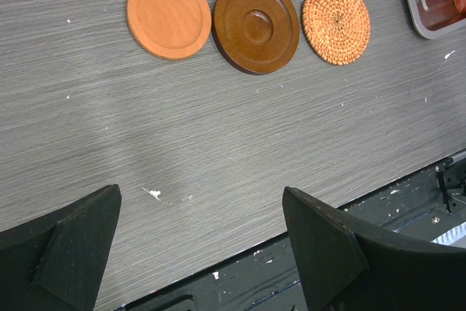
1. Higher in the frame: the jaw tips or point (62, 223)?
The jaw tips.
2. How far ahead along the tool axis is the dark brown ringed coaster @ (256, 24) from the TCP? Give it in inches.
9.5 inches.
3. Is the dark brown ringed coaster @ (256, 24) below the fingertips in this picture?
No.
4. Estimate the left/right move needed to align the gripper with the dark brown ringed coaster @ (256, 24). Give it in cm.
Right: 6.3 centimetres.
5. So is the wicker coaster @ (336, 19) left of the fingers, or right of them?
Right.
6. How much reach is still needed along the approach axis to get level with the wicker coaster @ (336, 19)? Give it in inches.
11.2 inches.
